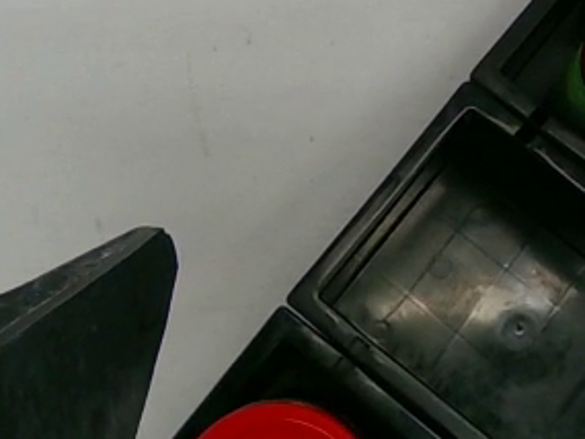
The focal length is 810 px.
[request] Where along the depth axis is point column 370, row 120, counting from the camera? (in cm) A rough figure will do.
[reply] I'd estimate 42 centimetres.
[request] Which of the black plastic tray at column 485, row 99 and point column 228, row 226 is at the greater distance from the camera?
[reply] The more distant is point column 228, row 226.
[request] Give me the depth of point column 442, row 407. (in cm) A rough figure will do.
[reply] Estimated at 31 centimetres.
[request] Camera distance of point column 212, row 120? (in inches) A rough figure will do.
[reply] Its depth is about 17 inches.
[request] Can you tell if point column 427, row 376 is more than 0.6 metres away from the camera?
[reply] No
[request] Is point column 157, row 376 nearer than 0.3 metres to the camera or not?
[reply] No
